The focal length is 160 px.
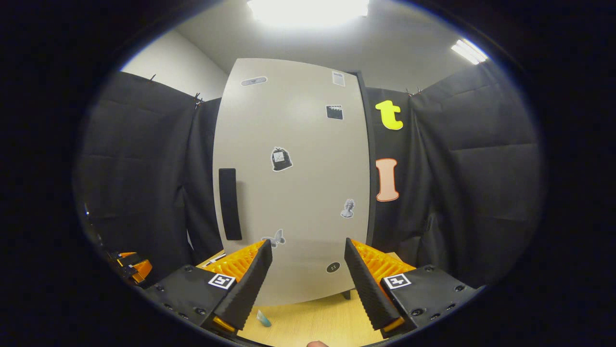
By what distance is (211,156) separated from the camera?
3.093ft

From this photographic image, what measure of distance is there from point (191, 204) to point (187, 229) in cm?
23.5

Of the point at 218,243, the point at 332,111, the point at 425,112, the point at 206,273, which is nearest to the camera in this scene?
the point at 206,273

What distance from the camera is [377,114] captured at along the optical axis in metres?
0.919

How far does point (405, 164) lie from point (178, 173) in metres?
1.666

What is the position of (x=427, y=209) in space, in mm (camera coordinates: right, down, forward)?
(784, 248, 783)

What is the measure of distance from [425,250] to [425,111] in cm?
107.2

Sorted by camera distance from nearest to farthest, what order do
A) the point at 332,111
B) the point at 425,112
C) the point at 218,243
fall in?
the point at 332,111 → the point at 425,112 → the point at 218,243

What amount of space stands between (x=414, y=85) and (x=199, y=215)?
2113 millimetres

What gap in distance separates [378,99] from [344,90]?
82.2 centimetres

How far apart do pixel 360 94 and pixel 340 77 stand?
0.266 ft

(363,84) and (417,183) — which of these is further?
(417,183)

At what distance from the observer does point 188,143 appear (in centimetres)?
91.3

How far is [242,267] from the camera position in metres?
0.087

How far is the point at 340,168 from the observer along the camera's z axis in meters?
0.341

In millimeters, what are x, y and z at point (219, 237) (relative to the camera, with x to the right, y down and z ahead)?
(-646, 493, 881)

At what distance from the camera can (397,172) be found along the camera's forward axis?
877 mm

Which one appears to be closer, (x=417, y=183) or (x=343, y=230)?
(x=343, y=230)

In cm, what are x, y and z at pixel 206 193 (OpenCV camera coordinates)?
(-72.8, 13.6, 90.1)

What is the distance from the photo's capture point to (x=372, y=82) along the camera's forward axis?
38.37 inches

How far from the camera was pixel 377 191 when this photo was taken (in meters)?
0.874

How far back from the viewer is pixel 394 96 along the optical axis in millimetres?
923

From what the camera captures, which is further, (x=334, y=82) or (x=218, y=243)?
(x=218, y=243)
